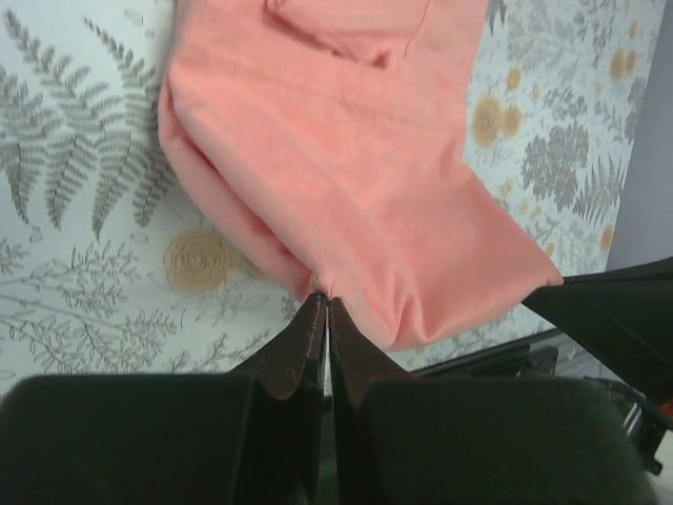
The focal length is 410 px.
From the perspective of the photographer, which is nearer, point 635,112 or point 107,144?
point 107,144

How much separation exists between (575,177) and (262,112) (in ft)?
1.451

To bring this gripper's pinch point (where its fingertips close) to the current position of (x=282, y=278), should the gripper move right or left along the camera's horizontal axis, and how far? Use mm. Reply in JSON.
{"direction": "left", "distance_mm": 20}

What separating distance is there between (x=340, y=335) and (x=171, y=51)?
18.3 cm

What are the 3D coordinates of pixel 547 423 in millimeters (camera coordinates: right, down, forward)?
(17, 13, 31)

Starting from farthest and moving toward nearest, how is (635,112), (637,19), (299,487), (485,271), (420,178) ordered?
(635,112) → (637,19) → (420,178) → (485,271) → (299,487)

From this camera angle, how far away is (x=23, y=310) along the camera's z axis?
195mm

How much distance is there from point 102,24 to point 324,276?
0.157 meters

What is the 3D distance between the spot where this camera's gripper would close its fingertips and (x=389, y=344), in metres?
0.073

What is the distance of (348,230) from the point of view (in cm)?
23.0

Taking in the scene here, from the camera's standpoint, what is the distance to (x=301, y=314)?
123 millimetres

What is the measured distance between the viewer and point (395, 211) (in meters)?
0.277

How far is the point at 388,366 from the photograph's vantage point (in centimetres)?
8.5

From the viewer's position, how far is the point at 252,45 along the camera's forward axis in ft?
0.732

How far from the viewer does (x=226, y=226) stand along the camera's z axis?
197 millimetres

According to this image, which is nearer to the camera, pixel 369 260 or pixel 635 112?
pixel 369 260

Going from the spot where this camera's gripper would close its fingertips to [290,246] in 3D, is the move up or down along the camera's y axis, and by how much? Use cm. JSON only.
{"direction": "up", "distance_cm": 2.2}

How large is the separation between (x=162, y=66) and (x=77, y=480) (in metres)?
0.222

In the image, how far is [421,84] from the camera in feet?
0.974

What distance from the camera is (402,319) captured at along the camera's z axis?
0.724 feet

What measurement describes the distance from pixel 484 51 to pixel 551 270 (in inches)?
8.49

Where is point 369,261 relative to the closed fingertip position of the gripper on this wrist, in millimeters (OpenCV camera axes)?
(24, -15, 76)

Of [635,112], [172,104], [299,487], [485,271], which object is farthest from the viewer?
[635,112]

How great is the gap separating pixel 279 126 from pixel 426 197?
0.119 meters

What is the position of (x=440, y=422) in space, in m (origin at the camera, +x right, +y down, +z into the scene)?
(0.009, 0.013, 0.032)

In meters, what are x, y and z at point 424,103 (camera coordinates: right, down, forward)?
(0.070, -0.111, 0.300)

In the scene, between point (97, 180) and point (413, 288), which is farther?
point (413, 288)
